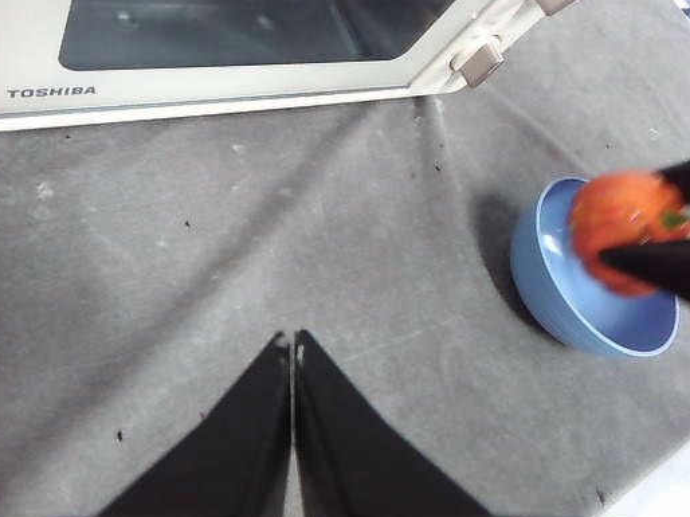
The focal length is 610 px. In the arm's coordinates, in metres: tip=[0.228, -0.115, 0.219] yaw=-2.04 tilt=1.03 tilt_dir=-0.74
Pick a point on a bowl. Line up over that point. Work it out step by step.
Bowl: at (565, 313)
Going straight down, the gripper lands at: (120, 491)
Gap right in the image ~ 0.269 m
Gap up in the image ~ 0.121 m
Image right, in the arm's axes = (cos(yaw), sin(yaw)) = (cos(-2.04), sin(-2.04)) = (-0.452, -0.892)
Image up, in the arm's axes = (-sin(yaw), cos(yaw)) = (0.892, -0.452)
Move = gap right * image right + gap up * image up = 0.269 * (-0.452, -0.892) + 0.121 * (0.892, -0.452) = (-0.014, -0.295) m
Target = tip + move = (0.228, -0.115) + (-0.014, -0.295) = (0.214, -0.410) m
Distance to move = sqrt((-0.014)**2 + (-0.295)**2) = 0.295 m
Lined up to begin with (within 0.02 m)? 0.295 >= 0.02, so no
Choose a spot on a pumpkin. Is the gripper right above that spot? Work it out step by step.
Pumpkin: at (622, 215)
Going straight down, the gripper lands at: (120, 491)
Gap right in the image ~ 0.241 m
Gap up in the image ~ 0.142 m
Image right, in the arm's axes = (cos(yaw), sin(yaw)) = (cos(-2.04), sin(-2.04)) = (-0.452, -0.892)
Image up, in the arm's axes = (-sin(yaw), cos(yaw)) = (0.892, -0.452)
Move = gap right * image right + gap up * image up = 0.241 * (-0.452, -0.892) + 0.142 * (0.892, -0.452) = (0.018, -0.279) m
Target = tip + move = (0.228, -0.115) + (0.018, -0.279) = (0.246, -0.394) m
Distance to move = sqrt(0.018**2 + (-0.279)**2) = 0.280 m
Lined up (within 0.02 m)? 0.280 >= 0.02, so no
